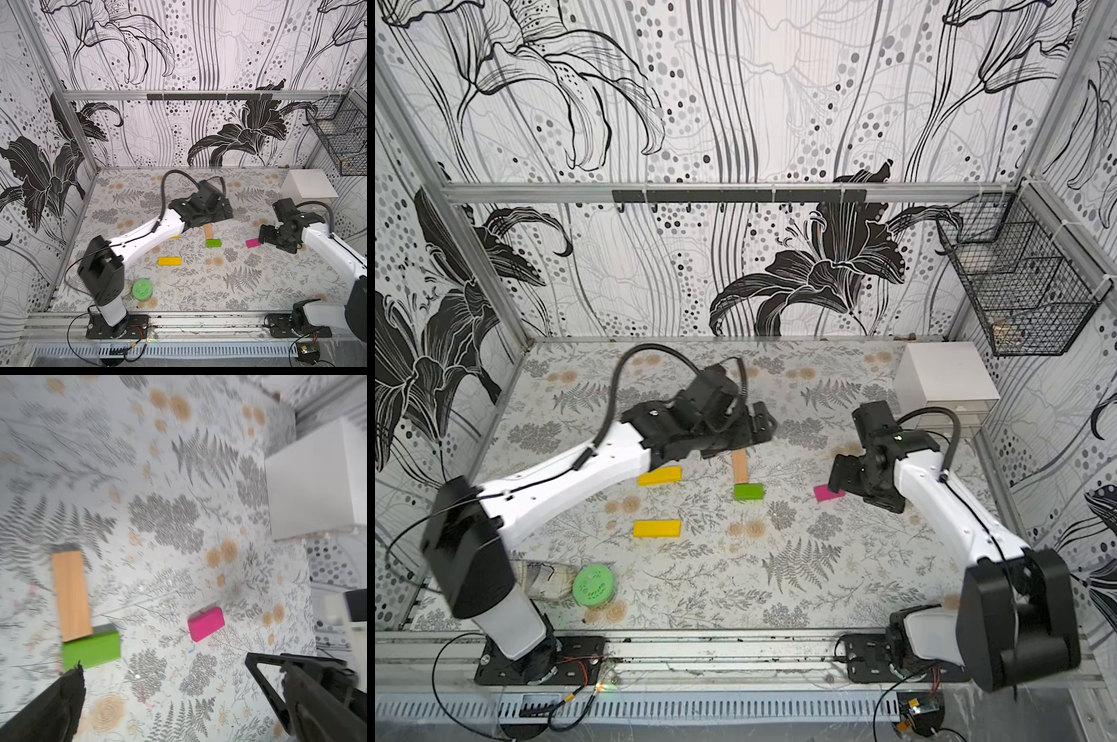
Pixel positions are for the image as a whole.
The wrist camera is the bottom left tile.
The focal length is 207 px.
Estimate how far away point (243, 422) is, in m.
0.42
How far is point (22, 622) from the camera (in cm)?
21.0
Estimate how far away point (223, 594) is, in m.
0.36
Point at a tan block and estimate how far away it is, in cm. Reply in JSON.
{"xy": [72, 595], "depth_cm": 22.3}
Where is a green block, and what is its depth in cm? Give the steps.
Location: (91, 650)
Opposite edges: (87, 636), (95, 665)
Size in pixels = sqrt((95 - 87)^2 + (665 - 636)^2) = 30 px
Actual size: about 3.3 cm
Depth = focal length * actual size / size in pixels = 207 * 3.3 / 30 = 22.8 cm
